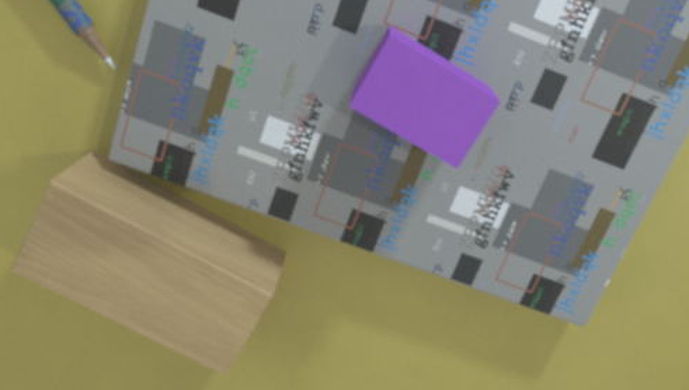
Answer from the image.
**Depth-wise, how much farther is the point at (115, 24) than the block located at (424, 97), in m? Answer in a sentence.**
The depth of the point at (115, 24) minus the depth of the block located at (424, 97) comes out to 0.051 meters.

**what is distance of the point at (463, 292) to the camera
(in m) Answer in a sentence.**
From where the picture was taken, the point at (463, 292) is about 0.366 meters away.

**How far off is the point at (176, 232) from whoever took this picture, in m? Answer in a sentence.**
The point at (176, 232) appears at a camera distance of 0.323 meters.

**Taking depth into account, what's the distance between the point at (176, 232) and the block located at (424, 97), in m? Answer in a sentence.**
The point at (176, 232) and the block located at (424, 97) are 0.118 meters apart.

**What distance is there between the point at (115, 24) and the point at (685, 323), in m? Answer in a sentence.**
The point at (685, 323) lies at a distance from the point at (115, 24) of about 0.298 meters.

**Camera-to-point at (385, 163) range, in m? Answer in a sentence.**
Measured from the camera, the point at (385, 163) is 0.330 meters away.

